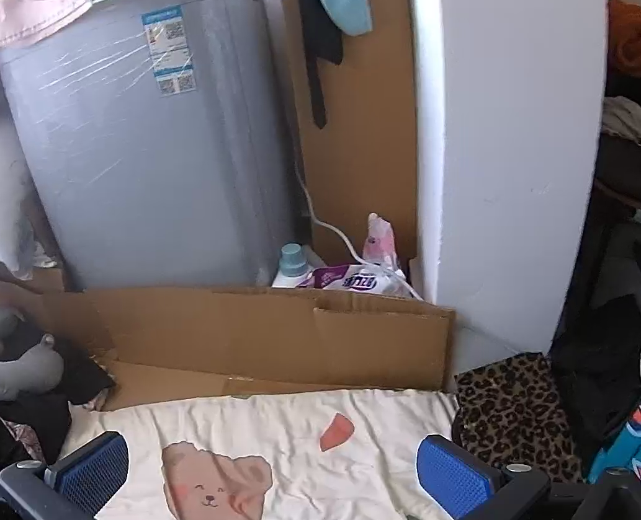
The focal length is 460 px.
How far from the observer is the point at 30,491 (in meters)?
0.067

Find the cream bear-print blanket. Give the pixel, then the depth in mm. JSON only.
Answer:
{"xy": [286, 467], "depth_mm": 755}

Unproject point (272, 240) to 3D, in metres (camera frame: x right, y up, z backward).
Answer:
(-0.098, 0.042, -0.961)

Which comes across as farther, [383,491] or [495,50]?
[383,491]

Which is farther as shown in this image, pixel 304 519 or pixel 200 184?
pixel 200 184

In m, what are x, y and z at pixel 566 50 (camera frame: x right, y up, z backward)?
(0.334, 0.295, -0.519)

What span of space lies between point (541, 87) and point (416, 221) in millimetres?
526

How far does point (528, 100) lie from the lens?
1.877ft

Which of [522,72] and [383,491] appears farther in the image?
[383,491]

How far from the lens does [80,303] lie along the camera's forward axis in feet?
3.090

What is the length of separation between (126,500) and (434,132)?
0.823 meters

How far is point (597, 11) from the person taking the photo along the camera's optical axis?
1.563 ft

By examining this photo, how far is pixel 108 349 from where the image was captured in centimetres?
102.5

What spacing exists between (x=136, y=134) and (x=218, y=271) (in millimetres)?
308

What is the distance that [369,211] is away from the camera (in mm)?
1052

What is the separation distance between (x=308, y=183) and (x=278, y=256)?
7.36 inches

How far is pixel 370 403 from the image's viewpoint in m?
0.848

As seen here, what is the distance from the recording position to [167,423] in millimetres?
847
